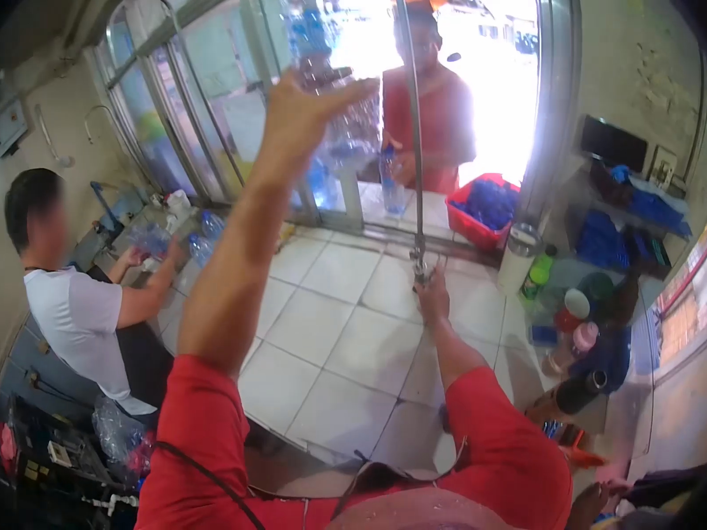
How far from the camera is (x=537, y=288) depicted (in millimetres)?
585

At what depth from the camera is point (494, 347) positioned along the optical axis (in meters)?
0.594

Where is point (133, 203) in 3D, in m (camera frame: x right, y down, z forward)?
(-1.599, -0.446, 1.456)

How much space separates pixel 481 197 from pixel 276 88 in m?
0.802

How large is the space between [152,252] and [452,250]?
45.45 inches

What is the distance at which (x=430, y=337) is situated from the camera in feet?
2.071

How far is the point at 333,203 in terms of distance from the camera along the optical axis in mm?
1019

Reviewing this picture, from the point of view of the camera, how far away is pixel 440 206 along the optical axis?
931mm

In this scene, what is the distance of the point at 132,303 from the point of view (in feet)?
2.014

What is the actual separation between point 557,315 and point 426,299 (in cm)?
38.7

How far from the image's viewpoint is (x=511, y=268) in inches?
24.92

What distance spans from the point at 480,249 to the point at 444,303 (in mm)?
254

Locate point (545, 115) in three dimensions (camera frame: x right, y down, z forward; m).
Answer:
(0.399, -0.304, 0.388)

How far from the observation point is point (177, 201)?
1.185m

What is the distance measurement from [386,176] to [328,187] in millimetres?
232

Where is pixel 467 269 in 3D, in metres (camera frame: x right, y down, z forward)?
(0.339, 0.015, 0.759)

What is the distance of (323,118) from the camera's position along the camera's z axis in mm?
198

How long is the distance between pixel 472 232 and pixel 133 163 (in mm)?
1972
